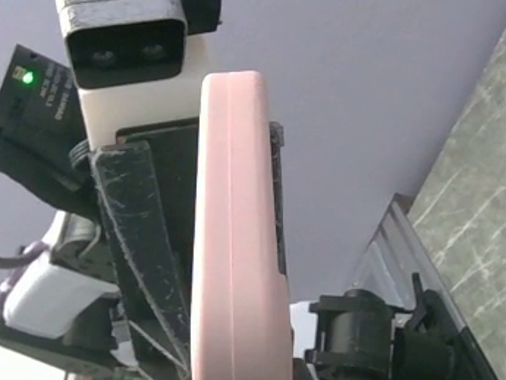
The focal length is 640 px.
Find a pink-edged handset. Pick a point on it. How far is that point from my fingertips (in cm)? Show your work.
Where the fingertips would meet: at (256, 364), depth ≈ 14.9 cm
Pink-edged handset: at (241, 310), depth ≈ 8.9 cm
Forward = object depth - fingertip depth = 8.9 - 14.9 = -6.0 cm
Right of the fingertips ≈ 0.0 cm
Down from the fingertips ≈ -1.5 cm
Distance = sqrt(forward^2 + right^2 + down^2) = sqrt((-6.0)^2 + 0.0^2 + (-1.5)^2) = 6.2 cm
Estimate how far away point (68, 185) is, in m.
0.318
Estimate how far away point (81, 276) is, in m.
0.435
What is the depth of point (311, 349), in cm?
56.6
